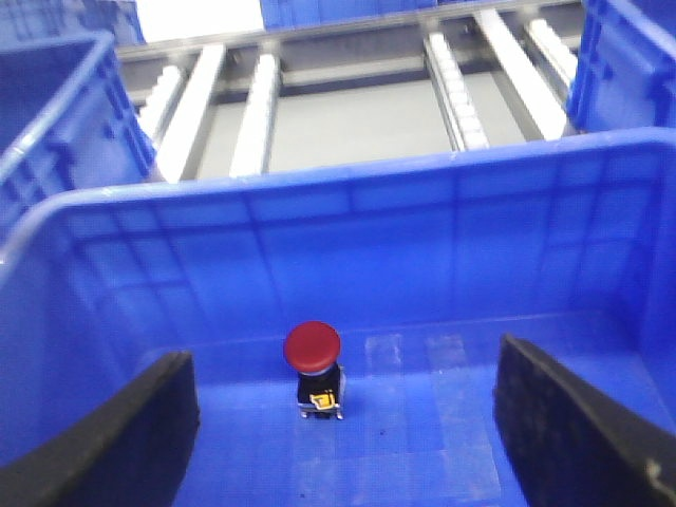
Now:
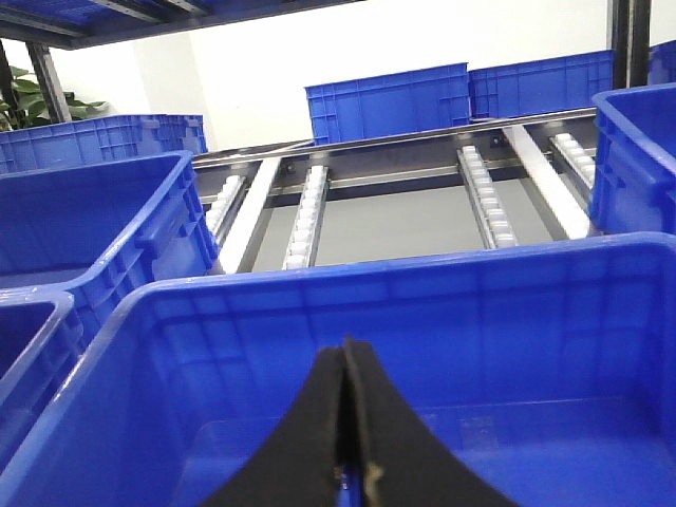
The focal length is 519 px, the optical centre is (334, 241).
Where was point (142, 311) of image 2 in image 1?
[52, 230]
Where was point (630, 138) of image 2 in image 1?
[625, 19]
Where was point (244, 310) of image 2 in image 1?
[179, 227]
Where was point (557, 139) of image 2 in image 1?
[531, 28]
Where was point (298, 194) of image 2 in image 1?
[246, 89]
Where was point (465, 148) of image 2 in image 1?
[432, 36]
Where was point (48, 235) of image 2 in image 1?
out of view
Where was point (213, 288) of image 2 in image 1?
[138, 202]
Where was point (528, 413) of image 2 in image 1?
[499, 329]
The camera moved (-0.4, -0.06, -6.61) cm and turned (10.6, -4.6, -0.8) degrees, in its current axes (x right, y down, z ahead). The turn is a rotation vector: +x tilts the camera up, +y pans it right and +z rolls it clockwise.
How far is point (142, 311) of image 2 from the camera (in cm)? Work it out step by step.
Same point in image 1: (52, 230)
Lens distortion: small
Without the rotation = (52, 230) rotated by (-10.6, 4.6, 0.8) degrees = (100, 322)
Disparity in x = 100 - 142 = -42 px
Pixels from centre = 100 - 334 = -234 px
Depth = (focal length · move right - pixels from centre · move ahead) / disparity = (519 · (-0.4) - (-234) · (-6.61)) / (-42) = (-207.6 - 1546.74) / (-42) = -1754.34 / (-42) = 41.8 cm
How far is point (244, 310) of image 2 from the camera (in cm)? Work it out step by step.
Same point in image 1: (179, 227)
Lens distortion: small
Without the rotation = (179, 227) rotated by (-10.6, 4.6, 0.8) degrees = (222, 321)
Disparity in x = 222 - 244 = -22 px
Pixels from centre = 222 - 334 = -112 px
Depth = (focal length · move right - pixels from centre · move ahead) / disparity = (519 · (-0.4) - (-112) · (-6.61)) / (-22) = (-207.6 - 740.32) / (-22) = -947.92 / (-22) = 43.1 cm
